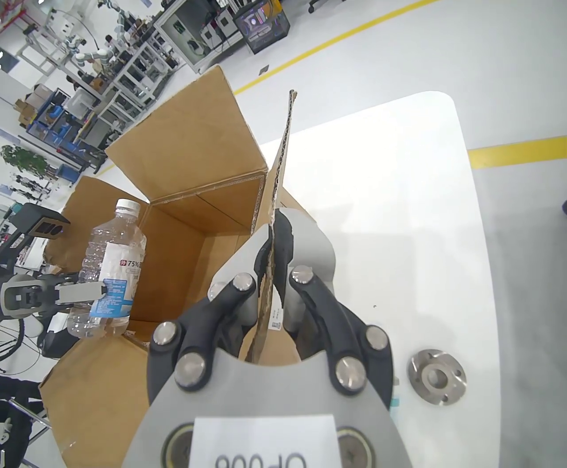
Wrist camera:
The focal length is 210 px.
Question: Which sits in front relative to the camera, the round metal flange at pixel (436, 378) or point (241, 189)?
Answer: The round metal flange at pixel (436, 378)

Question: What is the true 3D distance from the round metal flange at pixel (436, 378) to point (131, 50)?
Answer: Approximately 609.4 cm

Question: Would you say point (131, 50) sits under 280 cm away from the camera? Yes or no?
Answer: No

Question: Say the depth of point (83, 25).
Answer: Approximately 382.7 cm

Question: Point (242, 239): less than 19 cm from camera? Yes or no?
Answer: No

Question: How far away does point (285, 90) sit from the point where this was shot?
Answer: Approximately 179.1 cm

